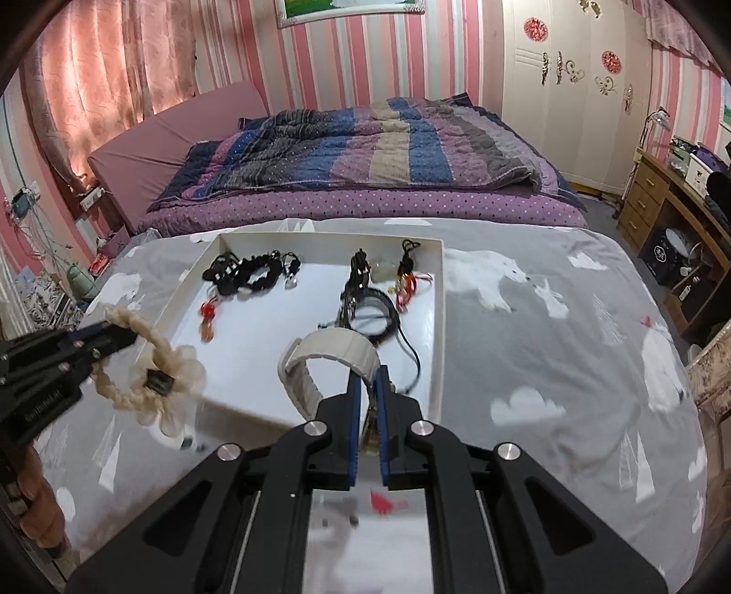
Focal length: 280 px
I want to know how far the spot at pixel (330, 122) is from the camera. (Unit: cm) A rough figure will do.
Answer: Approximately 143 cm.
what is distance of the spot at pixel (465, 381) to the camera
(Unit: cm) A rough figure will do.
Answer: Approximately 25 cm.
From where this photo was taken, how far away is the grey polar-bear blanket @ (571, 347)? (Unit: cm) A rough figure will do.
Answer: Approximately 25 cm.
Find the distance between the spot at pixel (420, 71) and the grey polar-bear blanket @ (571, 347). (Unit: cm) A rough figure will do.
Answer: Approximately 275 cm.
depth check: the spot at pixel (503, 300) vs the spot at pixel (420, 71), which is farther
Answer: The spot at pixel (420, 71).
Please tell me whether the spot at pixel (235, 300) or the spot at pixel (367, 86) is farther from the camera.
Answer: The spot at pixel (367, 86).
